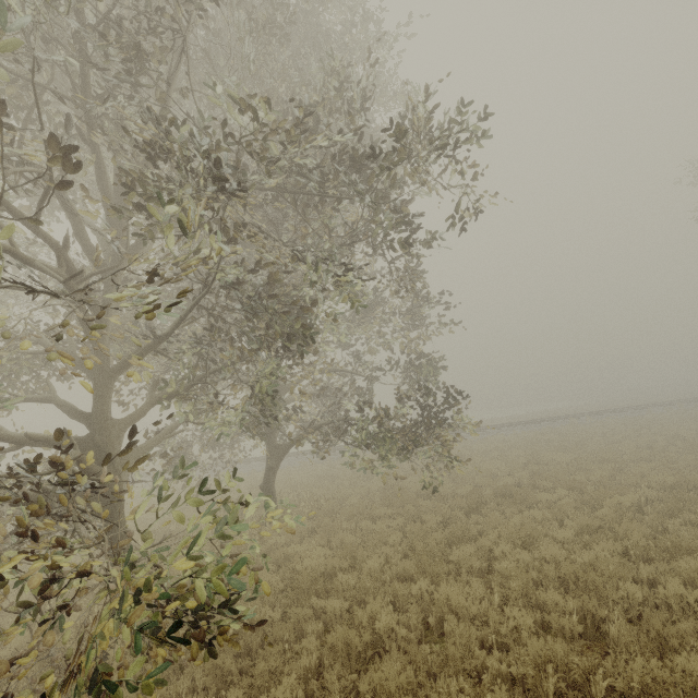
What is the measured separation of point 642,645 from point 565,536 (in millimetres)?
3896

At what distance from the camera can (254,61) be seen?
19.5 feet

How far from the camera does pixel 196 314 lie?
10.0m

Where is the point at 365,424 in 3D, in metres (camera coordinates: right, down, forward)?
(0.47, 2.12, 9.74)

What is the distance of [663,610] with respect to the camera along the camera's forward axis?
528cm

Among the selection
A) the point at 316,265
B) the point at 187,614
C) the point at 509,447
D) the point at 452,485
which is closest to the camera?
the point at 187,614

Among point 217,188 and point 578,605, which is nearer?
point 217,188

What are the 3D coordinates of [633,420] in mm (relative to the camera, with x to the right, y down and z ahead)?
(19906, 5005, 24453)

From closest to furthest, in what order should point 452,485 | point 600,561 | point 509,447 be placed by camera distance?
point 600,561, point 452,485, point 509,447

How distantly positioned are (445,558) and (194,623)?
6.00 meters

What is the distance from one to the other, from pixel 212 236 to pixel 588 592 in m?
7.73

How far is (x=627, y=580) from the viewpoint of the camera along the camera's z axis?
20.3ft

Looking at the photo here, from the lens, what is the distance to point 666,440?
672 inches

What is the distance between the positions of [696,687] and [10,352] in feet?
39.7

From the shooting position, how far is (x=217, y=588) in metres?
2.48

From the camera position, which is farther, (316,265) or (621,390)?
(621,390)

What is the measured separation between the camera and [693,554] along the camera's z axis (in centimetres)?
648

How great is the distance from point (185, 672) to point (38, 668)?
2.88m

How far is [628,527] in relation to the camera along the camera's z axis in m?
7.64

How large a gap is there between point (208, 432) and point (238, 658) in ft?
30.5

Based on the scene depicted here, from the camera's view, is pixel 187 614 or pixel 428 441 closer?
pixel 187 614

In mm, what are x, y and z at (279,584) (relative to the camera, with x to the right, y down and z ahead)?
(-1436, 4875, 7238)

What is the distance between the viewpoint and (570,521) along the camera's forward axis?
861 centimetres
